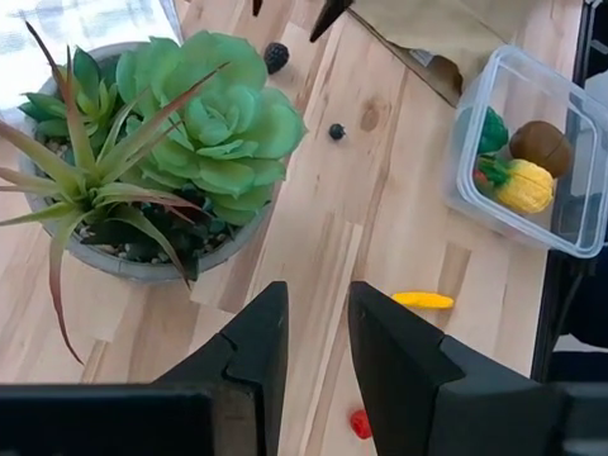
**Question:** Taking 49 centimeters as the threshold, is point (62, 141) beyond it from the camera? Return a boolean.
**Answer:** False

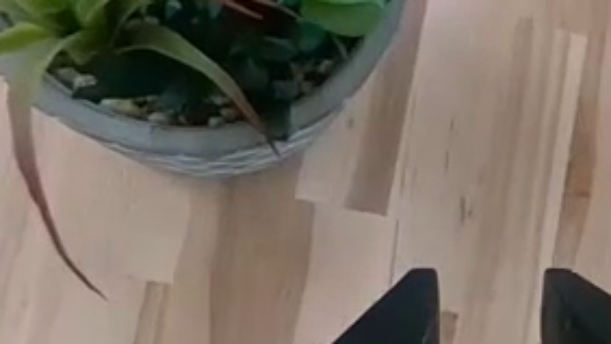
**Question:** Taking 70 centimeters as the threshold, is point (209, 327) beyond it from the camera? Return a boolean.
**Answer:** False

